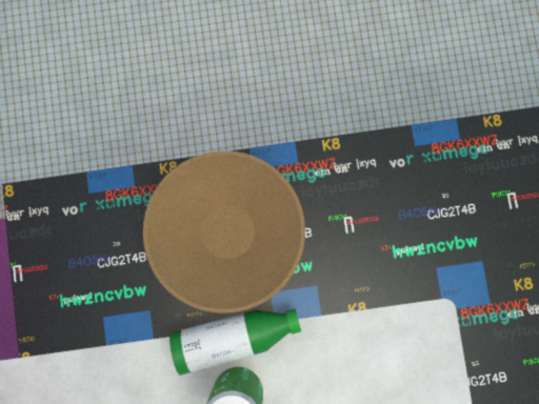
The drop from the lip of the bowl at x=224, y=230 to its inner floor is 5 cm.
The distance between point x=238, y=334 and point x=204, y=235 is 14 cm.
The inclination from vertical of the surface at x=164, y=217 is 49°.
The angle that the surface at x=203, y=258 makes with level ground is 37°.
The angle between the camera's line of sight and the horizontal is 85°.
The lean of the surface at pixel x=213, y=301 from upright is 44°.
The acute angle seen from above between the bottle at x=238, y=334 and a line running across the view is 15°.
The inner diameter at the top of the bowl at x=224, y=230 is 19 cm.
